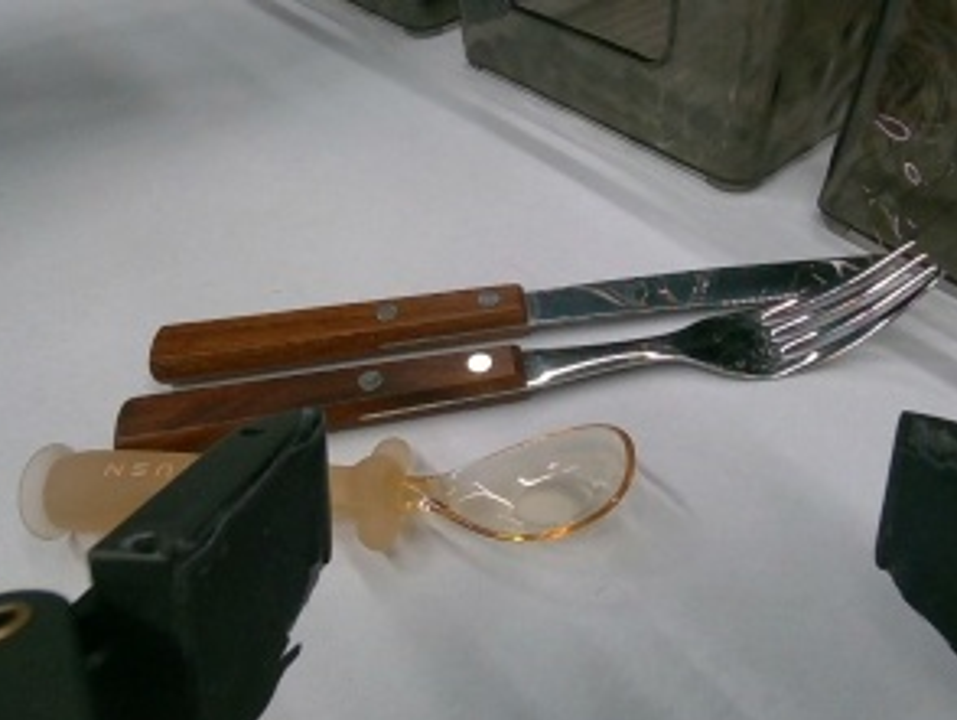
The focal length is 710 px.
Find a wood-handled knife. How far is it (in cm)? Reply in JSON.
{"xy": [362, 330], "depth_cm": 18.1}
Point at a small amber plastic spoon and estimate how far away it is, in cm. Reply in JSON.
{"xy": [532, 493], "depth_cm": 15.6}
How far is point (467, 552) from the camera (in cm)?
14.9
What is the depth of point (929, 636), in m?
0.131
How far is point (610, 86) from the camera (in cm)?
24.2
